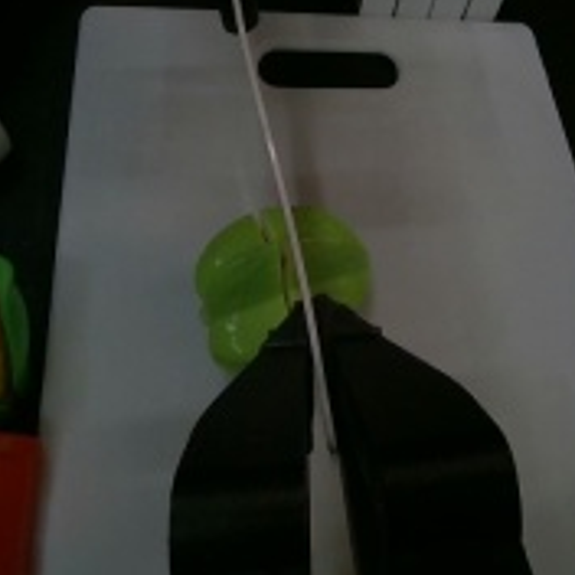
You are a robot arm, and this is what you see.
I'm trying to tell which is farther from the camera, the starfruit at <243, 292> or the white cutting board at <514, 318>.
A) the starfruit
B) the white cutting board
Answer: B
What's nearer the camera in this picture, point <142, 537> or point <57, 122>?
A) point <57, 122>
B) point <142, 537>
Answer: B
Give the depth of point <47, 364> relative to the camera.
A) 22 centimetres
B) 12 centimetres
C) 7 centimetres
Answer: A
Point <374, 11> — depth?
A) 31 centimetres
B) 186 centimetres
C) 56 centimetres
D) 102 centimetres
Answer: A
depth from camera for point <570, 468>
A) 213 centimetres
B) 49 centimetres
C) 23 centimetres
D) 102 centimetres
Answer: C
